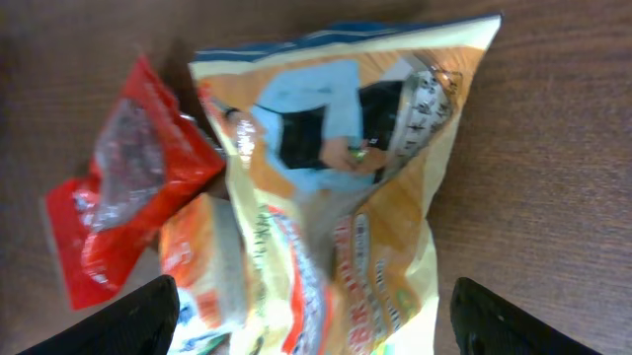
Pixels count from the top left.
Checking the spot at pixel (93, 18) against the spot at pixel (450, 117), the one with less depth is the spot at pixel (450, 117).
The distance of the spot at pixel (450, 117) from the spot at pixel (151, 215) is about 18.1 cm.
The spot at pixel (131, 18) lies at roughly 26.0 cm from the camera.
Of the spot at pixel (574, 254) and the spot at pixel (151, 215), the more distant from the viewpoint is the spot at pixel (151, 215).
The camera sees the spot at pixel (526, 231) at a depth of 12.7 cm.
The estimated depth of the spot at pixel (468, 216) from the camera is 13.8 cm.
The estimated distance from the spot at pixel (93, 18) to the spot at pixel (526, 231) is 36.9 cm.
